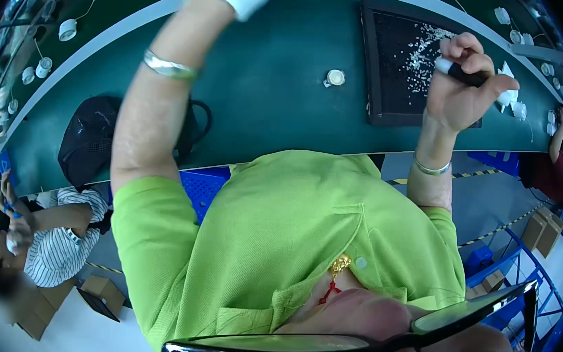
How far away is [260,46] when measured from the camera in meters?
0.292

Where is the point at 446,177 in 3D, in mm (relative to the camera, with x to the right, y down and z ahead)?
(251, 0, 246)

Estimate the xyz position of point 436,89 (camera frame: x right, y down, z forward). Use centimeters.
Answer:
(18.1, -10.2, 17.9)

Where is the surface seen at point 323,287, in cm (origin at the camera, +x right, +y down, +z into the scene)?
(3.8, 9.8, 16.6)

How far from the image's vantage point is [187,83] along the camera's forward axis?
172 mm

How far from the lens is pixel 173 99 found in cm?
16.9

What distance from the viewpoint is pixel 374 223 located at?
0.650 ft

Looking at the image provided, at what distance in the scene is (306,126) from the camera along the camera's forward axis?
33.9 cm

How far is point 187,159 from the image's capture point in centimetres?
34.1

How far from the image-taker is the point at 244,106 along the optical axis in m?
0.324

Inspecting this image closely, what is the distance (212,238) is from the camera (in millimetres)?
181

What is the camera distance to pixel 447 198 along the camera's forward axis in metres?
0.261

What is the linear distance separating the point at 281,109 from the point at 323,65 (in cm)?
10.3

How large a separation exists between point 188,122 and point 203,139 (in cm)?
4.1
